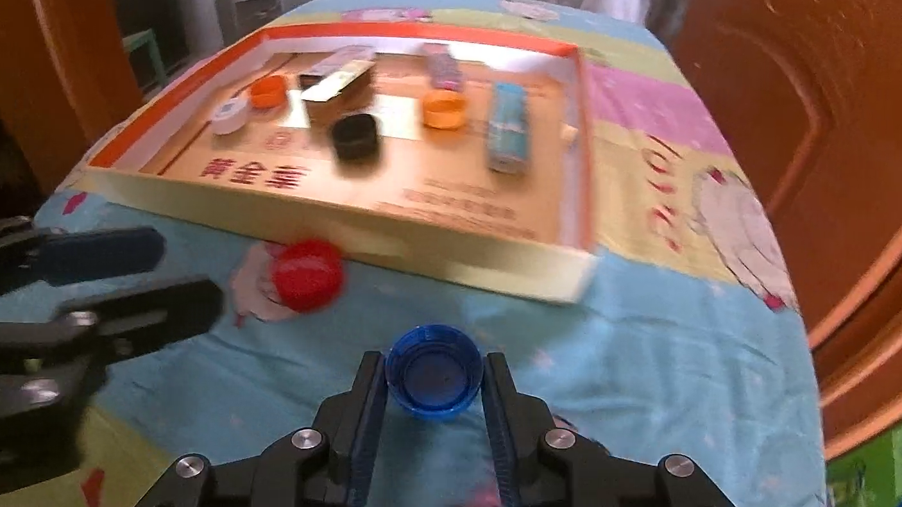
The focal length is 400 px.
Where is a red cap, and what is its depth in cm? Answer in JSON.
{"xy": [307, 274], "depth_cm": 15.0}
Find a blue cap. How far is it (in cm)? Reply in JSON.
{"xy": [435, 366], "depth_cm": 12.3}
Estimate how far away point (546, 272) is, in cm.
14.1
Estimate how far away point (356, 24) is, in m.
0.30
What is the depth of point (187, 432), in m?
0.12
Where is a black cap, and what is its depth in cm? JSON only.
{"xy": [353, 135], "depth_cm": 20.7}
